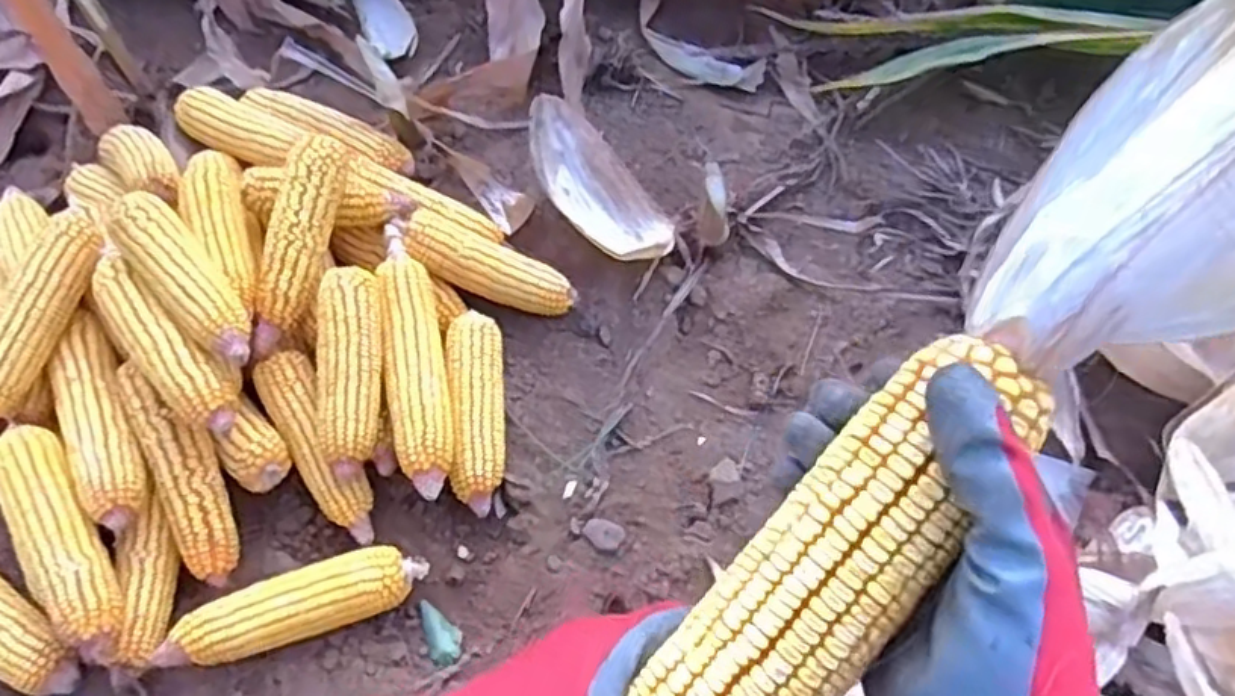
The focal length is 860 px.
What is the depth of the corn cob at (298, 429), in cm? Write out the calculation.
Opposite edges: (272, 353), (367, 545)
Physical size ≈ 18.7 cm
Apparent size = √((367 - 272)² + (545 - 353)²) = 214 px
Distance from the camera = focal length · physical size / apparent size = 860 · 18.7 / 214 = 75.1 cm
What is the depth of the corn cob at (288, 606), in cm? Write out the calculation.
Opposite edges: (149, 659), (429, 565)
Physical size ≈ 25.0 cm
Apparent size = √((429 - 149)² + (659 - 565)²) = 295 px
Distance from the camera = focal length · physical size / apparent size = 860 · 25.0 / 295 = 72.9 cm
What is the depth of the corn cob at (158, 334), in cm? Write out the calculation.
Opposite edges: (93, 272), (231, 425)
Physical size ≈ 17.1 cm
Apparent size = √((231 - 93)² + (425 - 272)²) = 206 px
Distance from the camera = focal length · physical size / apparent size = 860 · 17.1 / 206 = 71.4 cm
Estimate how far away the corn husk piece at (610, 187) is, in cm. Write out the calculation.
Opposite edges: (533, 98), (664, 256)
Physical size ≈ 21.4 cm
Apparent size = √((664 - 533)² + (256 - 98)²) = 205 px
Distance from the camera = focal length · physical size / apparent size = 860 · 21.4 / 205 = 89.8 cm
